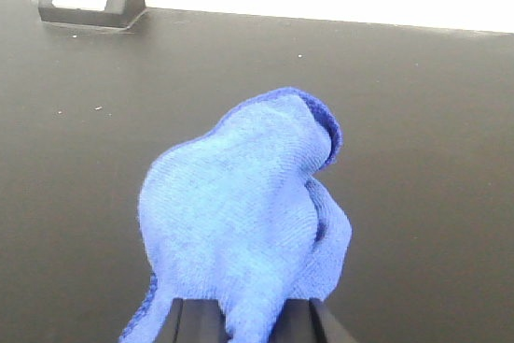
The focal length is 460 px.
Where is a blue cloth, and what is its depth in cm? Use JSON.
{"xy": [243, 231], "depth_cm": 12.9}
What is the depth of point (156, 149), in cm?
50.2
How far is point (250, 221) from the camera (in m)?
0.131
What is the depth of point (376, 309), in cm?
35.1
